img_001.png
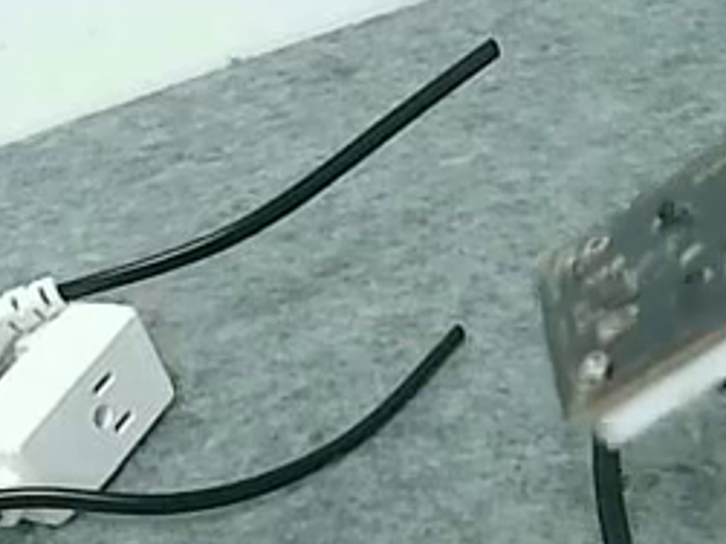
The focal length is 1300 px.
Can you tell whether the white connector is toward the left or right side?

left

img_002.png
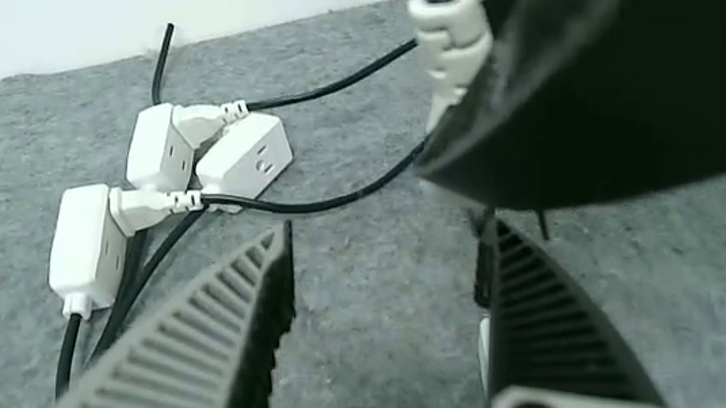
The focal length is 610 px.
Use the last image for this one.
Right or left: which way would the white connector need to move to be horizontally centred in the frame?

right

